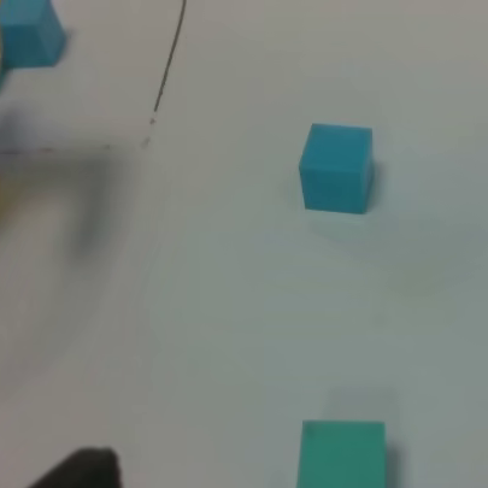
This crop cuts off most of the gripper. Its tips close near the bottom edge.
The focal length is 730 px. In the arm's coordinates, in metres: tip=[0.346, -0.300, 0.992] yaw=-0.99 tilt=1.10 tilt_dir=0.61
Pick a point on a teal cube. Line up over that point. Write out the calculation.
Teal cube: at (342, 469)
Spot straight below the gripper: below the image
Offset right in the image: about -0.004 m
Offset up in the image: about 0.091 m
Image right, in the arm's axes = (cos(yaw), sin(yaw)) = (cos(-0.99), sin(-0.99)) = (0.549, -0.836)
Image up, in the arm's axes = (-sin(yaw), cos(yaw)) = (0.836, 0.549)
Move = offset right * image right + offset up * image up = -0.004 * (0.549, -0.836) + 0.091 * (0.836, 0.549) = (0.074, 0.053) m
Target = tip + move = (0.346, -0.300) + (0.074, 0.053) = (0.420, -0.247) m
Distance to move = sqrt(0.074^2 + 0.053^2) = 0.091 m
Lined up to begin with (within 0.02 m)? 0.091 >= 0.02, so no
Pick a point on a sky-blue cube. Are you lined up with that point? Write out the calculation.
Sky-blue cube: at (336, 162)
Spot straight below the gripper: below the image
Offset right in the image: about -0.004 m
Offset up in the image: about 0.280 m
Image right, in the arm's axes = (cos(yaw), sin(yaw)) = (cos(-0.99), sin(-0.99)) = (0.549, -0.836)
Image up, in the arm's axes = (-sin(yaw), cos(yaw)) = (0.836, 0.549)
Move = offset right * image right + offset up * image up = -0.004 * (0.549, -0.836) + 0.280 * (0.836, 0.549) = (0.232, 0.157) m
Target = tip + move = (0.346, -0.300) + (0.232, 0.157) = (0.578, -0.143) m
Distance to move = sqrt(0.232^2 + 0.157^2) = 0.280 m
Lined up (within 0.02 m)? 0.280 >= 0.02, so no
